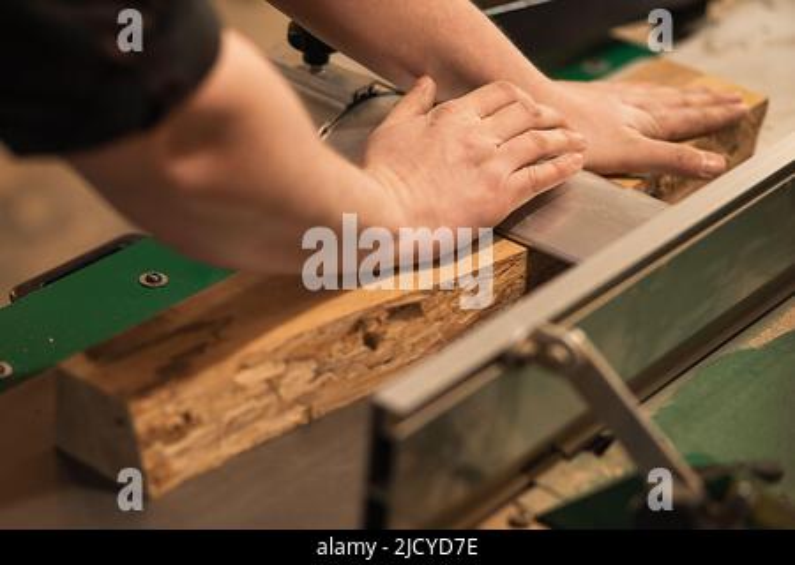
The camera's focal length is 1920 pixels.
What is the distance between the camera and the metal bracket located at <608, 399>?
approximately 1.21 m
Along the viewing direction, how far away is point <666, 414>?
approximately 1.36 m
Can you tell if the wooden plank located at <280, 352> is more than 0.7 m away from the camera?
yes
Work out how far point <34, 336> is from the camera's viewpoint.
approximately 1.50 m
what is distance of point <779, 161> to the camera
approximately 1.39 m
